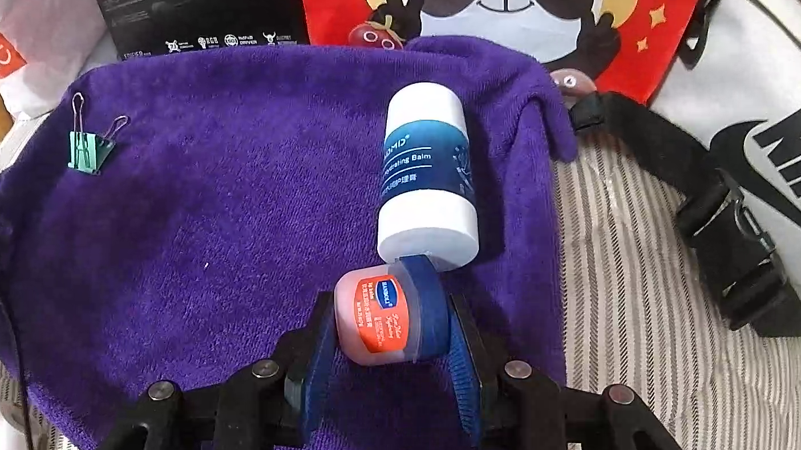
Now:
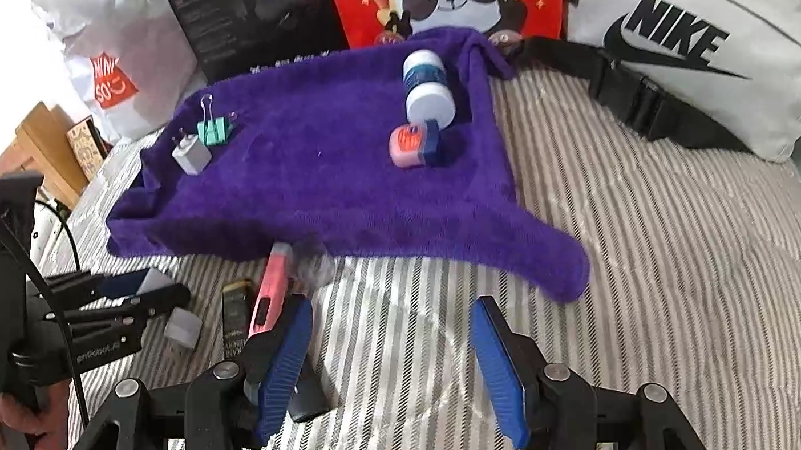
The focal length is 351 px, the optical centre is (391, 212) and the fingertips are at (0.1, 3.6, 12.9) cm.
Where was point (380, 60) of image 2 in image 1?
[351, 74]
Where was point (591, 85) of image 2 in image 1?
[686, 208]
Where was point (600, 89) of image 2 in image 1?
[701, 225]
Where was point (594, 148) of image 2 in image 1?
[671, 336]
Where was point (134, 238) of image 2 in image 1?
out of view
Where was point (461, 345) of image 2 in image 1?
out of view
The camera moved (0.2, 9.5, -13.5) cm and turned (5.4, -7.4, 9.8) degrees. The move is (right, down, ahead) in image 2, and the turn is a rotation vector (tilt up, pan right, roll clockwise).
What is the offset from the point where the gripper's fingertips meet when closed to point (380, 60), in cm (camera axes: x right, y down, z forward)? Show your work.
In image 1: (351, 74)
Lens distortion: too large to triangulate
Depth ≈ 31.4 cm
Right of the camera ≈ -1.1 cm
Down from the camera ≈ -14.7 cm
Offset = (right, down, depth) - fingertips = (-1.1, -14.7, 31.4) - (0.1, 3.6, 12.9) = (-1.2, -18.3, 18.5) cm
Between the fingers? no
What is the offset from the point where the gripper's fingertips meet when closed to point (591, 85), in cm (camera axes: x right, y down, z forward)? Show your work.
In image 1: (686, 208)
Lens distortion: too large to triangulate
Depth ≈ 25.6 cm
Right of the camera ≈ 17.4 cm
Down from the camera ≈ -11.2 cm
Offset = (right, down, depth) - fingertips = (17.4, -11.2, 25.6) - (0.1, 3.6, 12.9) = (17.3, -14.8, 12.7) cm
Between the fingers? no
